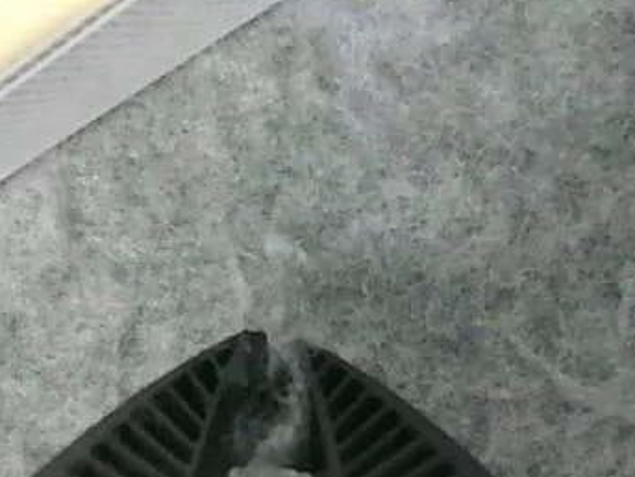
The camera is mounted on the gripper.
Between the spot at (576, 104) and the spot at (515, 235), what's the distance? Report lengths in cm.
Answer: Looks like 2.4 centimetres.
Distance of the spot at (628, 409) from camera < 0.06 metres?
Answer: no
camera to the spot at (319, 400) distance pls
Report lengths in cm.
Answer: Close to 11.6 centimetres.
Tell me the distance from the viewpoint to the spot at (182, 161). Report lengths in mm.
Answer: It's about 141 millimetres away.
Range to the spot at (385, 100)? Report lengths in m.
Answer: Roughly 0.139 metres from the viewpoint.
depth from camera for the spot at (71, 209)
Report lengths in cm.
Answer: Somewhere near 14.1 centimetres.
